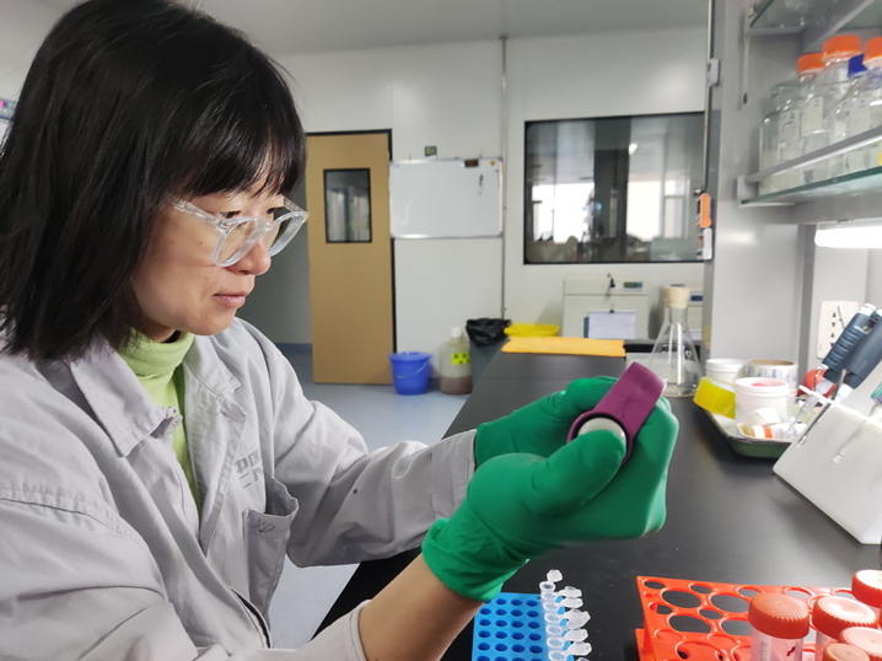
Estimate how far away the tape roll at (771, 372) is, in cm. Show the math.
Opposite edges: (746, 369), (797, 378)
True size: about 9.4 cm
Size in the image = sqrt((797 - 746)^2 + (378 - 369)^2) = 52 px
Focal length: about 640 px
Depth = focal length * true size / size in the image = 640 * 9.4 / 52 = 115.7 cm
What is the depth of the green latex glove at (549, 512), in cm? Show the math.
Opposite edges: (422, 552), (674, 446)
True size: about 16.6 cm
Size in the image = sqrt((674 - 422)^2 + (552 - 446)^2) = 273 px
Depth = focal length * true size / size in the image = 640 * 16.6 / 273 = 38.9 cm
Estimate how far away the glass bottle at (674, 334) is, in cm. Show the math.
Opposite edges: (663, 288), (679, 396)
True size: about 24.2 cm
Size in the image = sqrt((679 - 663)^2 + (396 - 288)^2) = 109 px
Depth = focal length * true size / size in the image = 640 * 24.2 / 109 = 142.1 cm
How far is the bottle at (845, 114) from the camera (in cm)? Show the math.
Opposite edges: (850, 58), (849, 172)
True size: about 17.4 cm
Size in the image = sqrt((850 - 849)^2 + (172 - 58)^2) = 114 px
Depth = focal length * true size / size in the image = 640 * 17.4 / 114 = 97.7 cm
